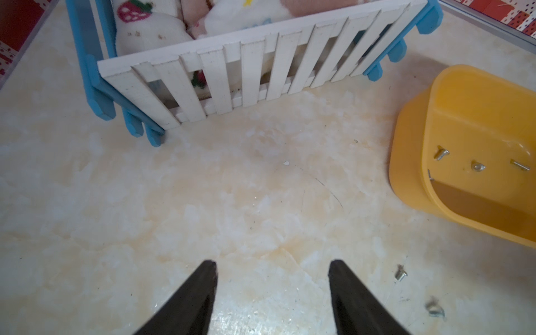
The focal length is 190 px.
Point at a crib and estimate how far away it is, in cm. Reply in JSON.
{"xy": [373, 26], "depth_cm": 17.3}
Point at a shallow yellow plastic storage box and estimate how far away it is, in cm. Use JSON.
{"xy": [462, 175], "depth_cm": 26.0}
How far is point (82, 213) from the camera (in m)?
0.197
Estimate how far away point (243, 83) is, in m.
0.187
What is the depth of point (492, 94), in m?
0.227
